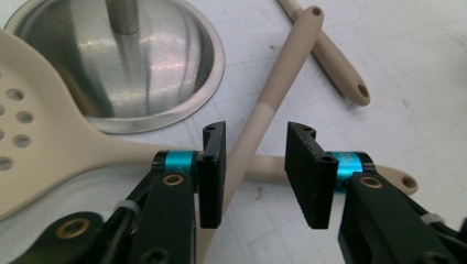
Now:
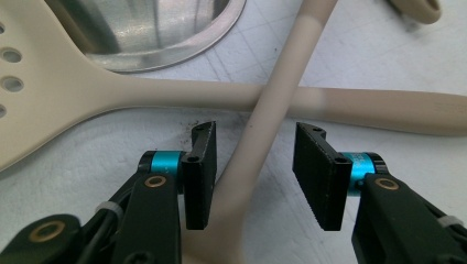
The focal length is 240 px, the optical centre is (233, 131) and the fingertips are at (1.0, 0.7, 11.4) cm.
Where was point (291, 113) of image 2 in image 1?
[248, 175]
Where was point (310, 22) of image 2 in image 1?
[265, 108]
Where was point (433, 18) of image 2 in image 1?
[365, 102]
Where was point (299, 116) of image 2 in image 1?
[254, 177]
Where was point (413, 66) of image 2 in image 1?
[351, 138]
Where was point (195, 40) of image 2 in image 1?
[178, 109]
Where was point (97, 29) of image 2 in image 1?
[97, 96]
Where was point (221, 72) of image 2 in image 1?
[196, 137]
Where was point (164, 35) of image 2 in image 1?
[153, 104]
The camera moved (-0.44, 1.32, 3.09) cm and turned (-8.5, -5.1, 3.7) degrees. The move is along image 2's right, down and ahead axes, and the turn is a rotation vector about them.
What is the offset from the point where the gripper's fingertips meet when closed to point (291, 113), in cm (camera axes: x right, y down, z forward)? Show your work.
In image 1: (248, 175)
Lens distortion: small
Without the rotation = (248, 175) rotated by (8.5, 5.1, -3.7) degrees = (271, 137)
Disparity in y = 137 - 113 = 24 px
Pixels from centre = 137 - 131 = 6 px
Depth = (focal length · move down - pixels from centre · move ahead) / disparity = (240 · 1.32 - 6 · 3.09) / 24 = (316.8 - 18.54) / 24 = 298.26 / 24 = 12.4 cm
Right of the camera = (x - centre x) · depth / focal length = (291 - 233) · 12.4 / 240 = 3.0 cm
Down from the camera = (y - centre y) · depth / focal length = (113 - 131) · 12.4 / 240 = -0.9 cm
Offset = (right, down, depth) - fingertips = (3.0, -0.9, 12.4) - (1.0, 0.7, 11.4) = (2.0, -1.6, 1.0) cm
Between the fingers? no
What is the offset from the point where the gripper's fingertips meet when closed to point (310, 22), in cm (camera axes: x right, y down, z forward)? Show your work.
In image 1: (265, 108)
Lens distortion: small
Without the rotation = (265, 108) rotated by (8.5, 5.1, -3.7) degrees = (285, 68)
Disparity in y = 68 - 22 = 46 px
Pixels from centre = 68 - 131 = -63 px
Depth = (focal length · move down - pixels from centre · move ahead) / disparity = (240 · 1.32 - (-63) · 3.09) / 46 = (316.8 - (-194.67)) / 46 = 511.47 / 46 = 11.1 cm
Right of the camera = (x - centre x) · depth / focal length = (310 - 233) · 11.1 / 240 = 3.6 cm
Down from the camera = (y - centre y) · depth / focal length = (22 - 131) · 11.1 / 240 = -5.0 cm
Offset = (right, down, depth) - fingertips = (3.6, -5.0, 11.1) - (1.0, 0.7, 11.4) = (2.6, -5.7, -0.3) cm
Between the fingers? no
